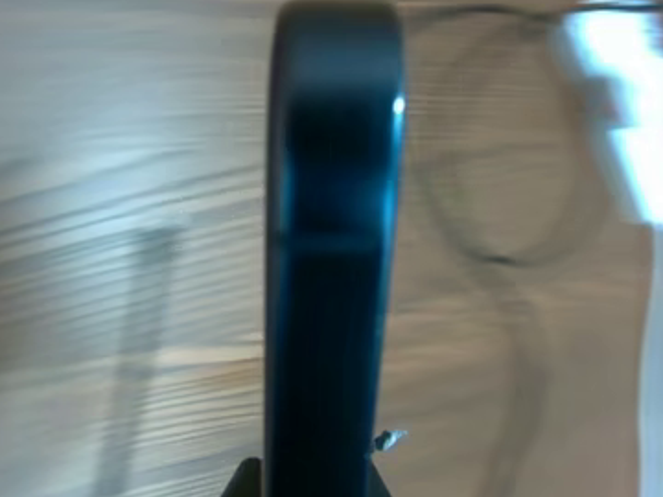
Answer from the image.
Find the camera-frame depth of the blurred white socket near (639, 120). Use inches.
22.3 in
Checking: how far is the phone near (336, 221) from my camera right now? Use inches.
2.0 in
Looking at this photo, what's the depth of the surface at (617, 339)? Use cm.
56.5 cm
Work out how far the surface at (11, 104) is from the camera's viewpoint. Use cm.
31.6 cm
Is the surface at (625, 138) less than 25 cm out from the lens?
no
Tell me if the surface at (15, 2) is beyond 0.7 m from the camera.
no
